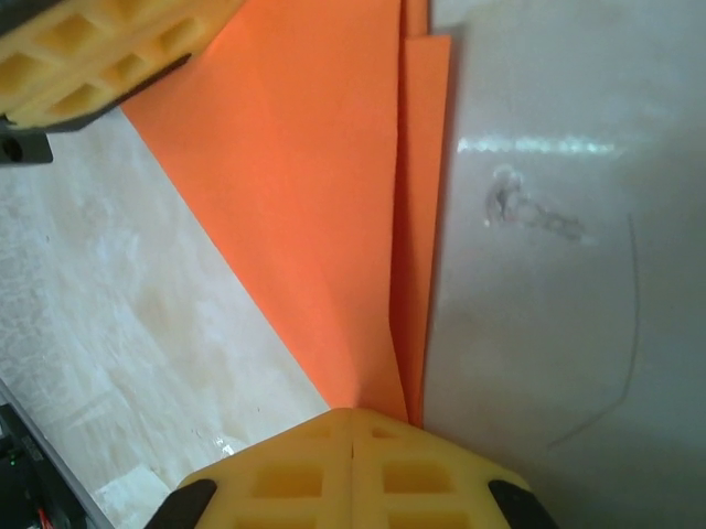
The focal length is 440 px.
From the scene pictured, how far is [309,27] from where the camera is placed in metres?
0.073

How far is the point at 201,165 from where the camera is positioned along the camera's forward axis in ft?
0.331

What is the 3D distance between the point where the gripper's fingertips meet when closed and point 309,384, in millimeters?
17

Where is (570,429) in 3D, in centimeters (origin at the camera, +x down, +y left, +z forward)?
(2.4, -3.3, 6.5)

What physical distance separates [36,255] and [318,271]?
217mm

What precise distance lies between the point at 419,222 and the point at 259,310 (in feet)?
0.178

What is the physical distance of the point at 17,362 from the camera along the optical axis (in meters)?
0.336

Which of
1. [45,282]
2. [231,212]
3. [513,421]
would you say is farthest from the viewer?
[45,282]

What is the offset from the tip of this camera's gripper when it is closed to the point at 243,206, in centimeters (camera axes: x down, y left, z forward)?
(-4.9, 2.5, 0.3)

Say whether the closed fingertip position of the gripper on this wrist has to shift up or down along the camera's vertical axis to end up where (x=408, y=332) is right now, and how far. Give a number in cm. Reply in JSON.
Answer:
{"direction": "up", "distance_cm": 2.4}

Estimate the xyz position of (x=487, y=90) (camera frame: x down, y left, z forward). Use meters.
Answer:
(-0.026, -0.019, 0.062)

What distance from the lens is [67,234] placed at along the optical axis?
191 mm

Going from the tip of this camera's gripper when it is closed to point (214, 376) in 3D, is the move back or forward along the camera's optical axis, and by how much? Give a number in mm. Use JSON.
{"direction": "forward", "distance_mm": 39}

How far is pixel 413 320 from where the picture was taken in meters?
0.077

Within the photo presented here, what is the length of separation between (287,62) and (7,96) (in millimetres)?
47

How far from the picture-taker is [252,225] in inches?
3.81

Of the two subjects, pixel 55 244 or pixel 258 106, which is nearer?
pixel 258 106

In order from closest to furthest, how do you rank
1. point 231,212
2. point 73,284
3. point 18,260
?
point 231,212, point 73,284, point 18,260

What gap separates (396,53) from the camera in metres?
0.065

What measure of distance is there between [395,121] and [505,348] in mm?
40

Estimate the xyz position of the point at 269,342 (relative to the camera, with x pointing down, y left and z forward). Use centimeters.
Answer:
(1.8, 2.1, 11.0)

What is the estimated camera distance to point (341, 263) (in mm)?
82

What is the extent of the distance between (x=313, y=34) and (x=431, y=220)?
0.037 meters

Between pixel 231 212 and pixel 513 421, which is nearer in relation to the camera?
pixel 513 421

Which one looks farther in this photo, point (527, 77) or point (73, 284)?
point (73, 284)

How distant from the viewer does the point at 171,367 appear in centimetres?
15.1

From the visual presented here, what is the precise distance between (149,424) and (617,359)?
6.99 inches
